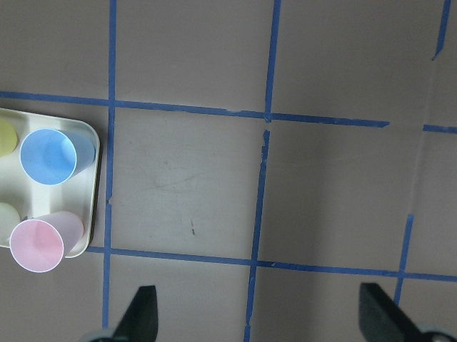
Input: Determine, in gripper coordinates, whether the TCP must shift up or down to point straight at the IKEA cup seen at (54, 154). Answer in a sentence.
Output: In gripper coordinates, pointing straight at the IKEA cup seen at (54, 154) requires the gripper to move up.
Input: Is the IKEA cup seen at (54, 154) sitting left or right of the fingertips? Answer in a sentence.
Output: The side of the gripper that the IKEA cup seen at (54, 154) is on is the left.
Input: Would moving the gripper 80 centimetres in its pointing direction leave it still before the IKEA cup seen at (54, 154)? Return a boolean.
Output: false
